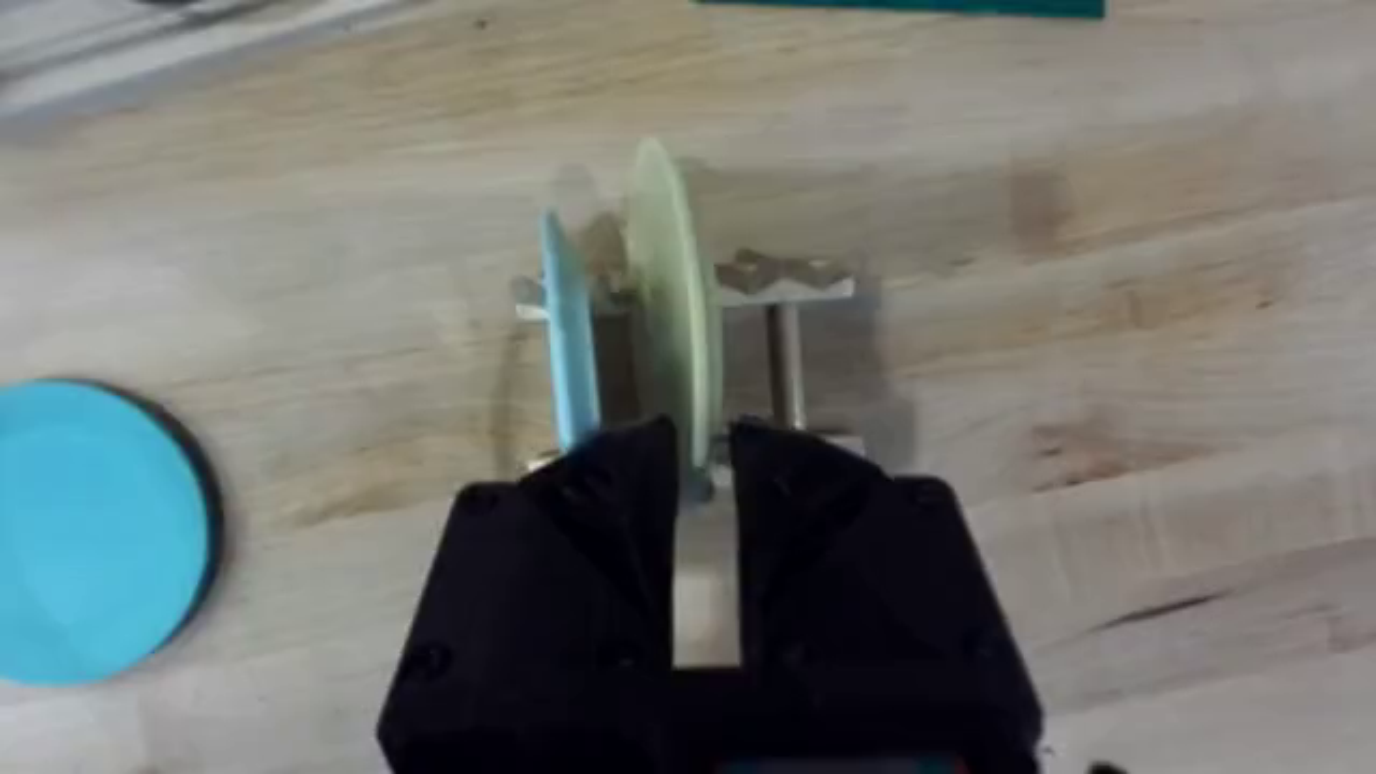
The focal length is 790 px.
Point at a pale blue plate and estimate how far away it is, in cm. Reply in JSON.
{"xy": [108, 529], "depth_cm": 29.8}
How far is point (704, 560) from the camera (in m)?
0.31
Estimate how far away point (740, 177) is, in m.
0.31
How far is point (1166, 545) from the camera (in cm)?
31.7
